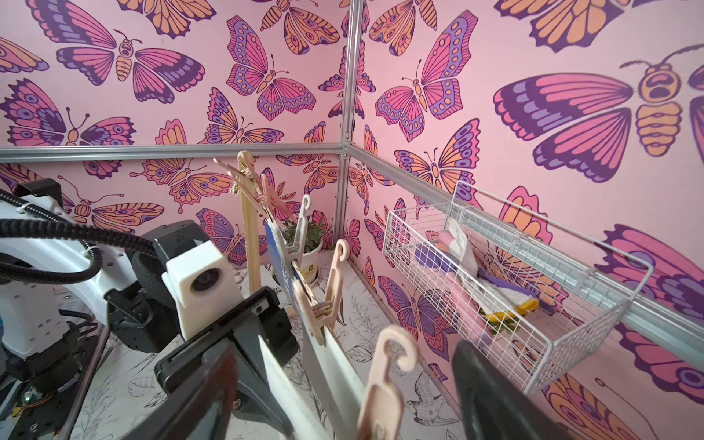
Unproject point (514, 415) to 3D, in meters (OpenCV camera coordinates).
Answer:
(0.042, 0.047, 0.065)

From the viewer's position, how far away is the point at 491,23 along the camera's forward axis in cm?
42.4

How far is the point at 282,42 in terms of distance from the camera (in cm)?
70.4

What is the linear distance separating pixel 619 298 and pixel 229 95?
885 millimetres

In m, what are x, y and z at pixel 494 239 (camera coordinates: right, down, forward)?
(0.240, 0.030, 0.425)

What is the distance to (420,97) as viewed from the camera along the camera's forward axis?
583 mm

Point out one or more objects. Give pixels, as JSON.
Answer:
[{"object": "white coated-wire basket", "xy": [579, 336]}]

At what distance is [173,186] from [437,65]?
777mm

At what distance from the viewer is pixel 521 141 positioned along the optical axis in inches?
16.02

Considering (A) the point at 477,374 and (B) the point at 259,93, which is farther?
(B) the point at 259,93

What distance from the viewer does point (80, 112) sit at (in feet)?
1.896

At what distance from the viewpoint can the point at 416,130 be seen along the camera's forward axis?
1.995ft

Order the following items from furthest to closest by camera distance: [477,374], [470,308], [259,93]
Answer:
[259,93]
[470,308]
[477,374]

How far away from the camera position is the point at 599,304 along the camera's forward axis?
31.4 cm

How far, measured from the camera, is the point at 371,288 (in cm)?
86.2

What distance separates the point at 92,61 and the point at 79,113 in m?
0.120

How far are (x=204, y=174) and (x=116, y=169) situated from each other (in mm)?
208

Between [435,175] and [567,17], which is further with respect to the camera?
[435,175]
